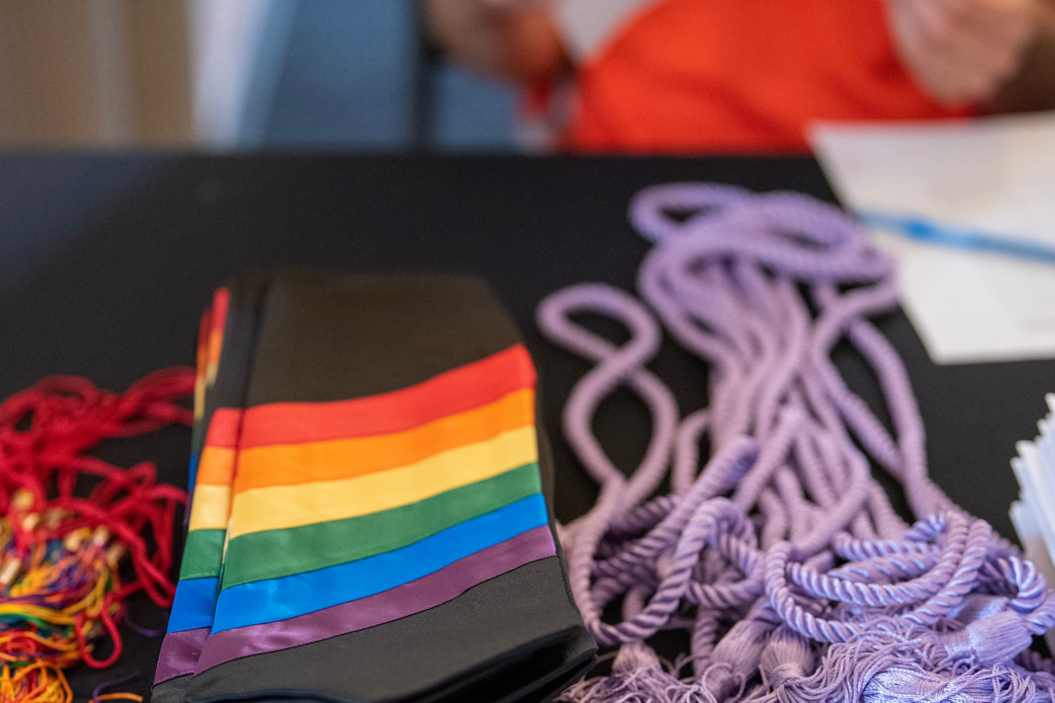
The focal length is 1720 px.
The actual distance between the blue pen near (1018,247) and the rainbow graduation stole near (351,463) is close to 31.4cm.
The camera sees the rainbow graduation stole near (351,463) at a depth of 55.2cm.
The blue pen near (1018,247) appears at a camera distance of 70.2cm.
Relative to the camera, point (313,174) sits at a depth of 76.5cm.
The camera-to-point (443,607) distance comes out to 50.1cm.
